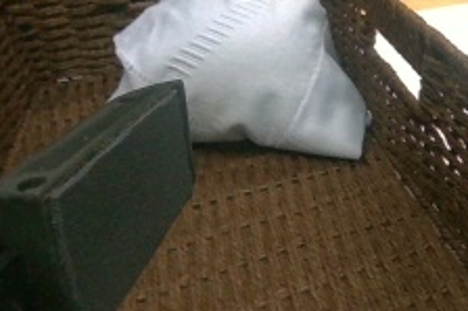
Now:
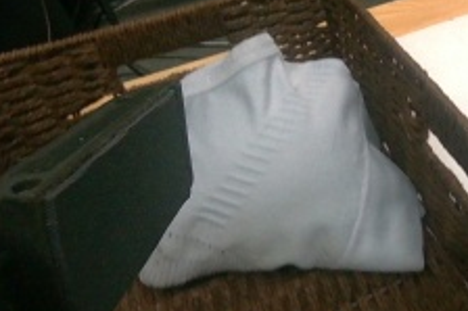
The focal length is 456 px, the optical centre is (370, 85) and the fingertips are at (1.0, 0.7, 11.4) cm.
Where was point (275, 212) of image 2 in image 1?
[233, 69]
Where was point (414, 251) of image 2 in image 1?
[354, 140]
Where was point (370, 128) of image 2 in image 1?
[330, 43]
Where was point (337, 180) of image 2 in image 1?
[290, 57]
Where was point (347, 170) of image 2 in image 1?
[301, 54]
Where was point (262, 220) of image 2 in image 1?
[221, 74]
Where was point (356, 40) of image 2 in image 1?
out of view
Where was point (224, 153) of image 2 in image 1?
[199, 19]
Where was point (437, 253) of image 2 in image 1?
[376, 153]
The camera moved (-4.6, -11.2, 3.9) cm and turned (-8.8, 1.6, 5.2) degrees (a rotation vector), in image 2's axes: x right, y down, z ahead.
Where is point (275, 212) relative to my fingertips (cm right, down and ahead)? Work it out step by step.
Same point in image 1: (233, 69)
Lens distortion: small
Corrected for the turn = (233, 69) rotated by (8.8, -1.6, -5.2) degrees = (213, 11)
Disparity in y = 11 - 212 = -201 px
Pixels from centre = 11 - 85 = -74 px
Depth = (focal length × move down - pixels from centre × move ahead) / disparity = (456 × (-11.2) - (-74) × 3.9) / (-201) = (-5107.2 - (-288.6)) / (-201) = -4818.6 / (-201) = 24.0 cm
Right of the camera = (x - centre x) × depth / focal length = (275 - 370) × 24.0 / 456 = -5.0 cm
Down from the camera = (y - centre y) × depth / focal length = (212 - 85) × 24.0 / 456 = 6.7 cm
Offset = (right, down, depth) - fingertips = (-5.0, 6.7, 24.0) - (1.0, 0.7, 11.4) = (-6.0, 6.0, 12.6) cm
Would the fingertips close on that exact spot? no
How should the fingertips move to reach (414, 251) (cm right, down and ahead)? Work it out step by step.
Same point in image 1: (354, 140)
Lens distortion: small
Corrected for the turn = (354, 140) rotated by (8.8, -1.6, -5.2) degrees = (343, 72)
Disparity in y = 72 - 251 = -179 px
Pixels from centre = 72 - 85 = -13 px
Depth = (focal length × move down - pixels from centre × move ahead) / disparity = (456 × (-11.2) - (-13) × 3.9) / (-179) = (-5107.2 - (-50.7)) / (-179) = -5056.5 / (-179) = 28.2 cm
Right of the camera = (x - centre x) × depth / focal length = (414 - 370) × 28.2 / 456 = 2.7 cm
Down from the camera = (y - centre y) × depth / focal length = (251 - 85) × 28.2 / 456 = 10.3 cm
Offset = (right, down, depth) - fingertips = (2.7, 10.3, 28.2) - (1.0, 0.7, 11.4) = (1.7, 9.6, 16.8) cm
Would the fingertips close on that exact spot? no
